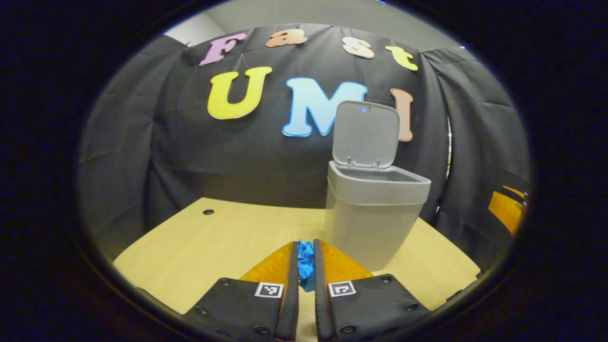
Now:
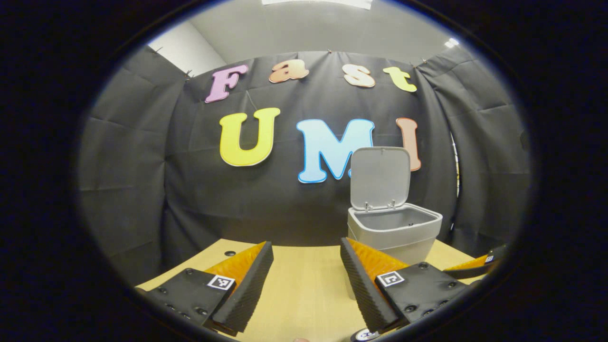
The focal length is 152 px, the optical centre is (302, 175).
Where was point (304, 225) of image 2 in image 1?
[285, 183]
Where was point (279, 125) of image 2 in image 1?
[269, 82]
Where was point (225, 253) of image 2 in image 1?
[203, 212]
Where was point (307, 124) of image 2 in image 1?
[297, 81]
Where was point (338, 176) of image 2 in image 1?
[324, 132]
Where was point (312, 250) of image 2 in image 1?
[291, 210]
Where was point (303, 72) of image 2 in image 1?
[301, 39]
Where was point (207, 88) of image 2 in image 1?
[203, 53]
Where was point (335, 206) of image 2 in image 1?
[319, 165]
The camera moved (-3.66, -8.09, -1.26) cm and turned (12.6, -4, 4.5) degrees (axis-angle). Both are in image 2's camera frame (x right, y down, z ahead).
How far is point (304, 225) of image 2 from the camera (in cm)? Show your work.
Match in image 1: (285, 183)
Lens distortion: too large to triangulate
Depth by eye ~ 75.6 cm
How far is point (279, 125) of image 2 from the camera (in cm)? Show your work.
Match in image 1: (269, 82)
Lens distortion: too large to triangulate
Depth by eye ~ 78.6 cm
